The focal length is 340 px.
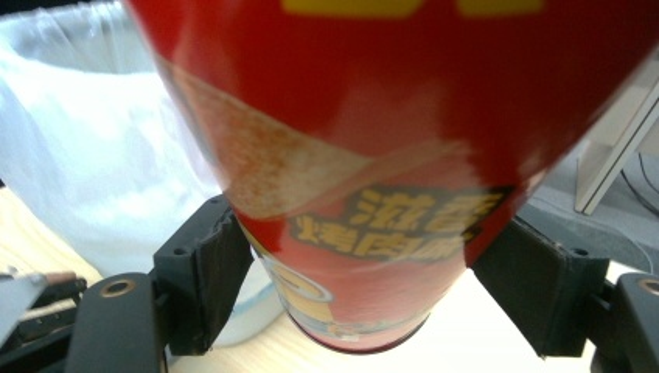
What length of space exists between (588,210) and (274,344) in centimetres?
164.3

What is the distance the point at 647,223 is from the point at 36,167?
196.2 centimetres

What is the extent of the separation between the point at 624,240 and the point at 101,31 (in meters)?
1.768

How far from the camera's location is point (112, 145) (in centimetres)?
14.7

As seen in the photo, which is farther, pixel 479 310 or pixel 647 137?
pixel 647 137

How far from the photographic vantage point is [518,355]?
0.297 metres

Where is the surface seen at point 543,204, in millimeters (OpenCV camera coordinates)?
(959, 82, 1503)

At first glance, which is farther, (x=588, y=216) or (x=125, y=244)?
(x=588, y=216)

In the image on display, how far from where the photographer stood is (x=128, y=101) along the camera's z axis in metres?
0.140

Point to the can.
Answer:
(373, 156)

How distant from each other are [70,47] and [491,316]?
0.421 meters

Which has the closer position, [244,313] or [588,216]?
[244,313]

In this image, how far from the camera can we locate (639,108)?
1.199 meters

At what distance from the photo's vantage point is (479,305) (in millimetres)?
336

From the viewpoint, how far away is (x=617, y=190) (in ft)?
5.235

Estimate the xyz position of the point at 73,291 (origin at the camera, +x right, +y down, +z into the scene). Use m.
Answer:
(-0.193, 0.080, 0.253)

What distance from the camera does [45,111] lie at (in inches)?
5.72

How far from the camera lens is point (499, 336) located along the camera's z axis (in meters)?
0.310
